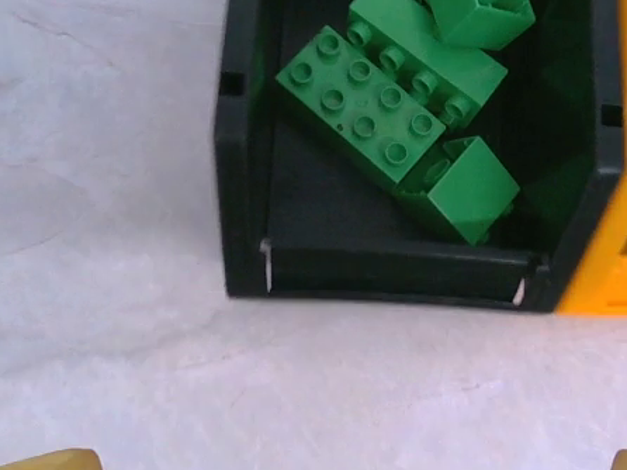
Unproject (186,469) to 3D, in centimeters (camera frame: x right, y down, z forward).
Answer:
(-4.9, 9.1, 21.2)

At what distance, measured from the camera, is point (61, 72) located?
242 mm

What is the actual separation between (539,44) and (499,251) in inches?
3.25

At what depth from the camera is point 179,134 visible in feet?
0.783

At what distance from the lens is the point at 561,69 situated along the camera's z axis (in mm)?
188

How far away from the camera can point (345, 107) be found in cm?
21.9

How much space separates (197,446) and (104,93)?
0.150 m

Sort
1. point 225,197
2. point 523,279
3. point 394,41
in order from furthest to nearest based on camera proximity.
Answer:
1. point 394,41
2. point 523,279
3. point 225,197

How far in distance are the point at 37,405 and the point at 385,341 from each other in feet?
0.453

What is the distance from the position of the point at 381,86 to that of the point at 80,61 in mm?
128

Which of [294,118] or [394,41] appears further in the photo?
[294,118]

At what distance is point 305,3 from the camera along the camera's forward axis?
0.250 metres

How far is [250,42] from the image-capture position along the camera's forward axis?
0.533ft

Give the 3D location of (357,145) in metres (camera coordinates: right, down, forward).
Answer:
(0.017, -0.034, 0.216)

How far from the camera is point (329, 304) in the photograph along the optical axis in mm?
226

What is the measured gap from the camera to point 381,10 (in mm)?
215

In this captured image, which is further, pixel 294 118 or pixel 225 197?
pixel 294 118

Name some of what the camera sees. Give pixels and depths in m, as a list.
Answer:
- black bin (241, 144): 0.157 m
